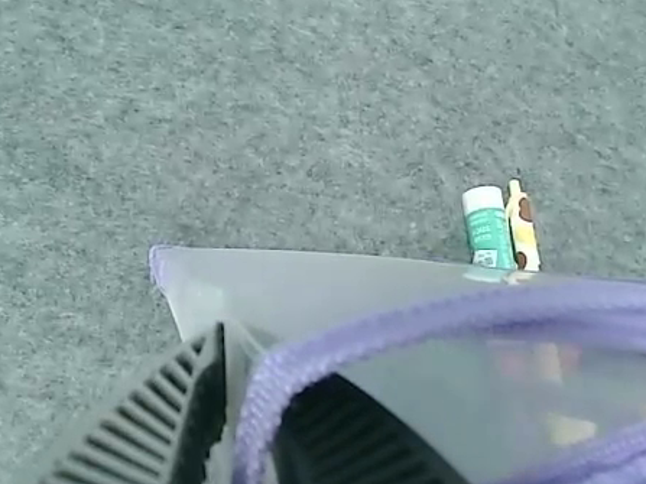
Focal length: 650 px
Of point (233, 346) and point (408, 127), which sits deeper in the scene?
Point (408, 127)
Tell me if point (468, 132) is nearer to the camera than 600 millimeters. Write 1 for yes and 0 for no.
1
Out of point (367, 348) and point (643, 171), which one is the farther away?
Point (643, 171)
